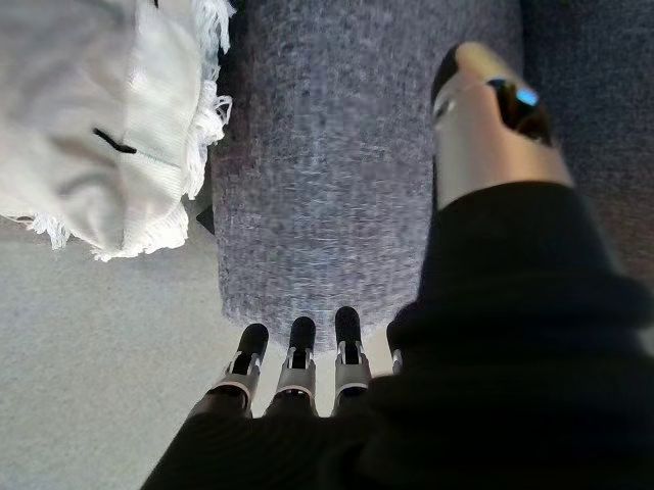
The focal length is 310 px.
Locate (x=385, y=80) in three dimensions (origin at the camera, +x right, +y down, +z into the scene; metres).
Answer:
(0.049, -0.140, 0.259)

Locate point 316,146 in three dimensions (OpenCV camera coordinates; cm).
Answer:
(-0.7, -7.7, 23.2)

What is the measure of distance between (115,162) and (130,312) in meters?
0.40

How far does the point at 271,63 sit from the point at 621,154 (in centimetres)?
62.0

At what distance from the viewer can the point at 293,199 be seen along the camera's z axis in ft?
0.80

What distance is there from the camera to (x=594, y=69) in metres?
0.56

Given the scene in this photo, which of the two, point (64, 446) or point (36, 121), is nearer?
point (36, 121)

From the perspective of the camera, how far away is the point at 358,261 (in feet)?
0.89

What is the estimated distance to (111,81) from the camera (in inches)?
6.50

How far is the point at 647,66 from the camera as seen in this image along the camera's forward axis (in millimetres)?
519

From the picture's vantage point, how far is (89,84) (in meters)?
0.16

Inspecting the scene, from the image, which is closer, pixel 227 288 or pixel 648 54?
pixel 227 288

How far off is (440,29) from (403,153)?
13.3cm

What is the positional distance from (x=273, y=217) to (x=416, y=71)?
18.6cm

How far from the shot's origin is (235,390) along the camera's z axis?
4.11 inches

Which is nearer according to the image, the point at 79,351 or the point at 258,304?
the point at 258,304

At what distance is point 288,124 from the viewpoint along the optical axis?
0.772ft
